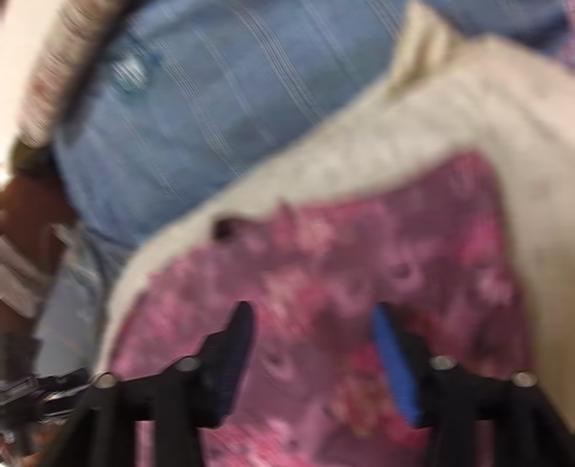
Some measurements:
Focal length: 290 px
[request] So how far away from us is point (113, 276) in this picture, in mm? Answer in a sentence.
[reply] I'd estimate 650 mm.
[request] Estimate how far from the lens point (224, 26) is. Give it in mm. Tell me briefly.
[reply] 331 mm.
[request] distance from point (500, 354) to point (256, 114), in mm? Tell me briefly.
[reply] Close to 403 mm.
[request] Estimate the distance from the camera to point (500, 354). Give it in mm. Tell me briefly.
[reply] Roughly 87 mm from the viewpoint.
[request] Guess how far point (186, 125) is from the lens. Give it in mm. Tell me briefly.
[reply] Looks like 447 mm.
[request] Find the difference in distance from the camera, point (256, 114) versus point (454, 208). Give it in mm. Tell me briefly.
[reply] Close to 251 mm.
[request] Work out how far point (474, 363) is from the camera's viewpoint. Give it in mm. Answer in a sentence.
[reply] It's about 91 mm away.
